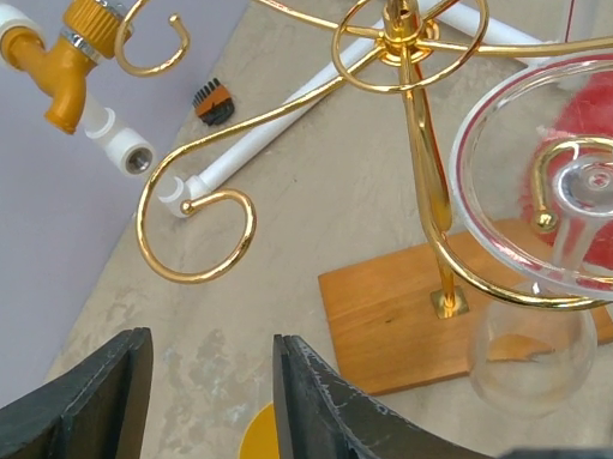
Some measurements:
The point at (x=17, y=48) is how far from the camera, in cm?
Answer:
Its depth is about 32.1 cm.
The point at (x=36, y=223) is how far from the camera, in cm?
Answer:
Its depth is about 51.1 cm.
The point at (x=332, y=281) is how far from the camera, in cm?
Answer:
Its depth is about 49.3 cm.
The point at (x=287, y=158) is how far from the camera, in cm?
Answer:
Its depth is about 60.0 cm.
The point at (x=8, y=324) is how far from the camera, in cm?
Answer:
Its depth is about 50.3 cm.
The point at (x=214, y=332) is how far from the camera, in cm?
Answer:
Its depth is about 52.4 cm.
